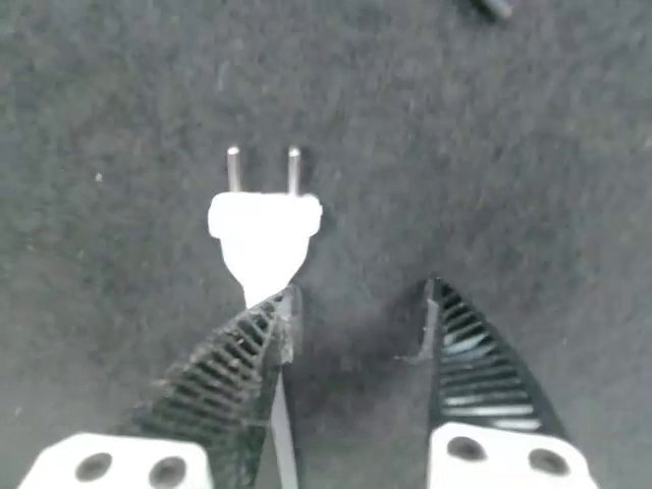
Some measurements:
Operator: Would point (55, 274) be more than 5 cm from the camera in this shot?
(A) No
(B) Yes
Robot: (B) Yes
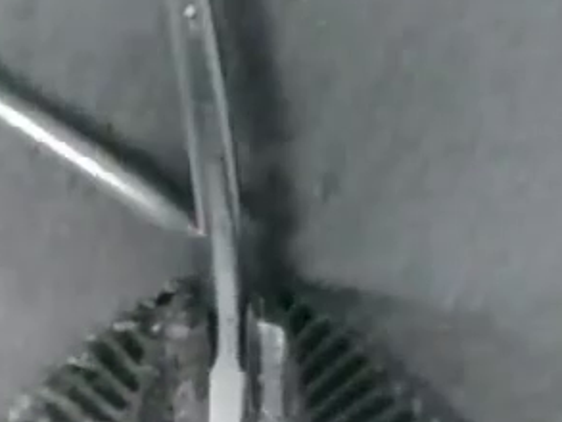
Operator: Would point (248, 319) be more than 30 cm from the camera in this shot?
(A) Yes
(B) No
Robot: (B) No
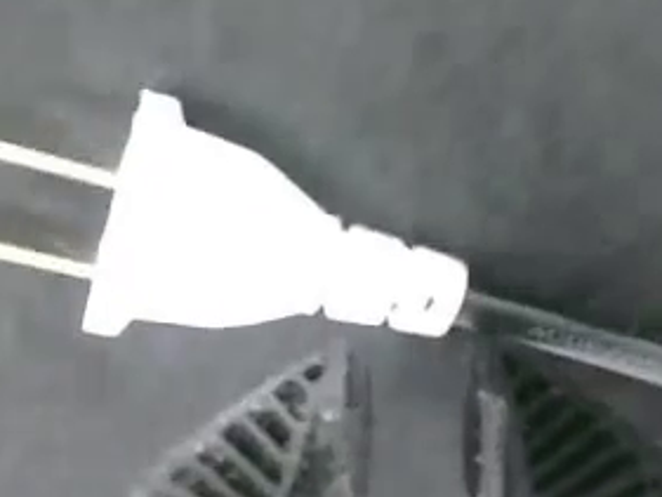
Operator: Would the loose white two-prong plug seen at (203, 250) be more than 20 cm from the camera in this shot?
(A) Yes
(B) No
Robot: (B) No
